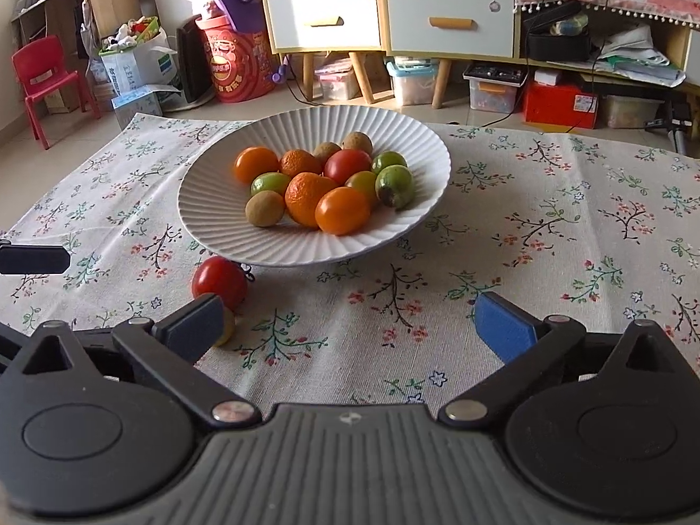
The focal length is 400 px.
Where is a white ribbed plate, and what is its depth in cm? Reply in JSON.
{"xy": [212, 201], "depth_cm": 28.9}
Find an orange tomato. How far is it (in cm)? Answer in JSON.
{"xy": [344, 208], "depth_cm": 24.6}
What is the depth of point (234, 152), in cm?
34.0
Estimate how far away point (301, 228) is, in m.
0.286
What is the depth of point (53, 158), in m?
1.316
